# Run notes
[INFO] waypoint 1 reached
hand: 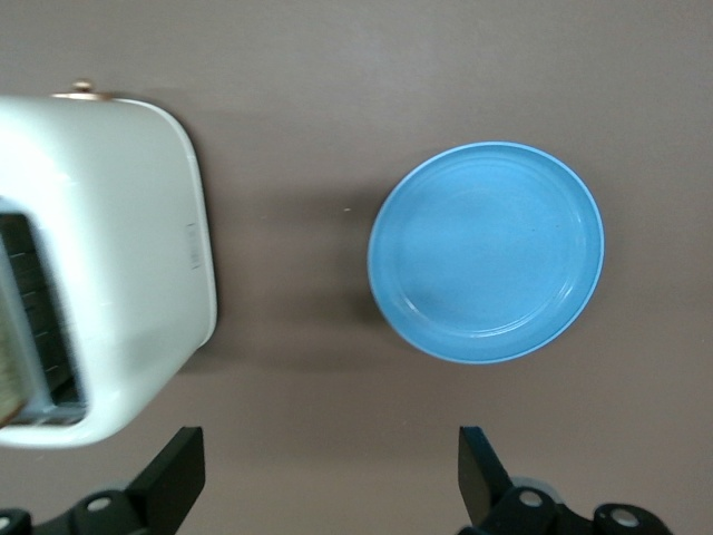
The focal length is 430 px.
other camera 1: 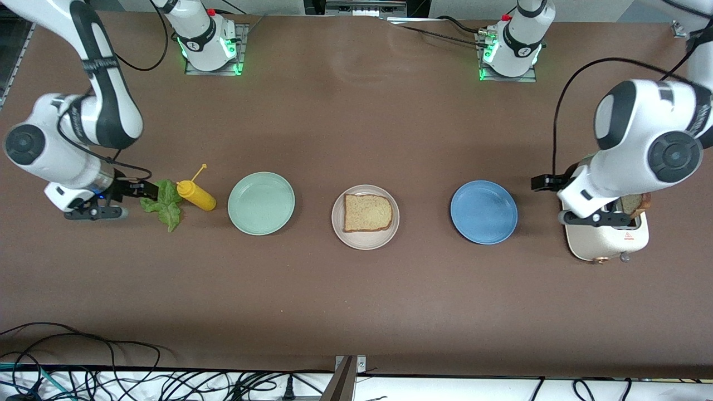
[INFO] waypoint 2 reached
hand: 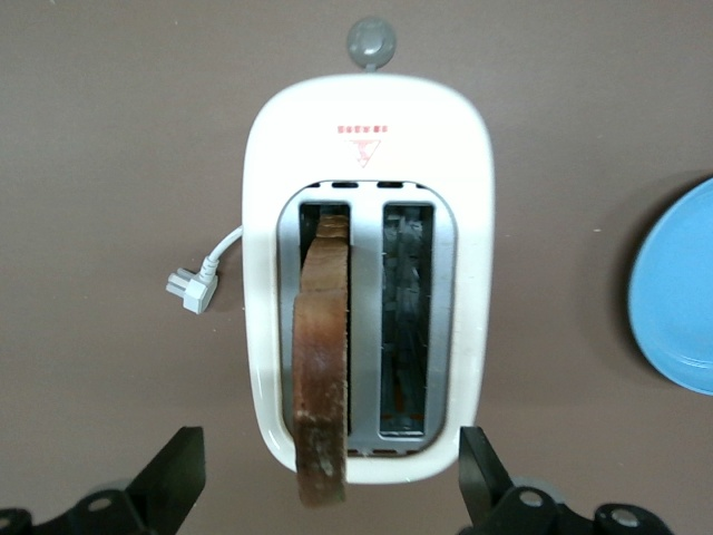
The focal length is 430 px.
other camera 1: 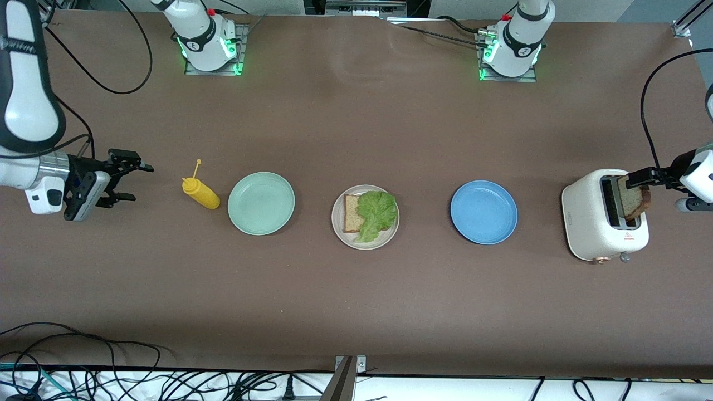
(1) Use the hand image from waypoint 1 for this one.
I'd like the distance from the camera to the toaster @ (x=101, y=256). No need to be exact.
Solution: about 252mm
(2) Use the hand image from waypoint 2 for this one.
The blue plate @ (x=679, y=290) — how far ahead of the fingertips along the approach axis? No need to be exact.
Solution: about 211mm
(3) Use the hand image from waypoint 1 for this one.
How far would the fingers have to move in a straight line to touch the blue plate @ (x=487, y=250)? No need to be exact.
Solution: about 268mm
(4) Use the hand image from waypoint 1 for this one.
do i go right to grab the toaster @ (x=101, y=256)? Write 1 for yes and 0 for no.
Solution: 0
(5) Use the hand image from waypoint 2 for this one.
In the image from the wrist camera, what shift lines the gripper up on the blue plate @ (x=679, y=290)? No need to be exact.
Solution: 287mm right / 28mm up
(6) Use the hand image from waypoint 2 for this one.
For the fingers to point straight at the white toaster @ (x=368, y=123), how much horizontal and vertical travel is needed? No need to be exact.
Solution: 14mm right / 128mm up
